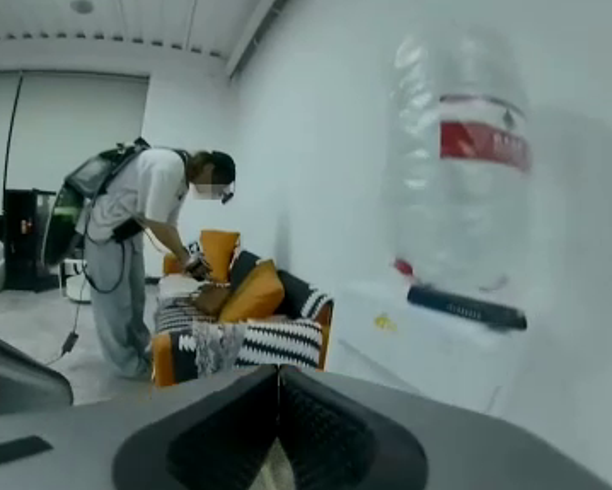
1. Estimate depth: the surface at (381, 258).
34 in
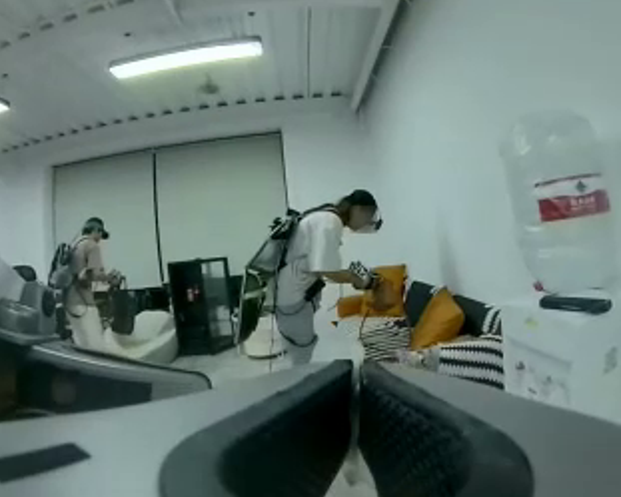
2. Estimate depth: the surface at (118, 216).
141 in
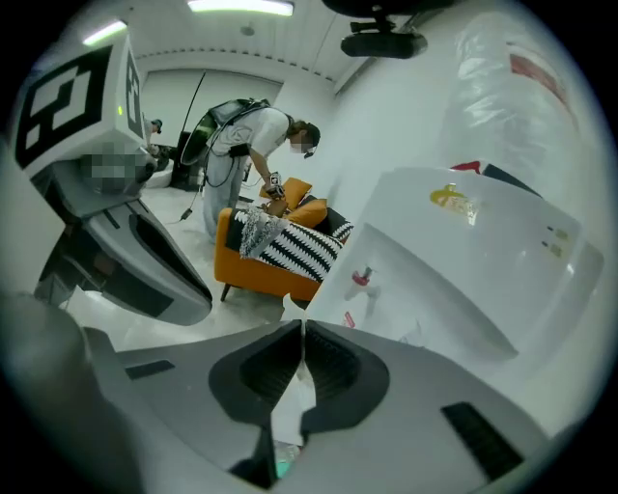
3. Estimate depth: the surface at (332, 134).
65 in
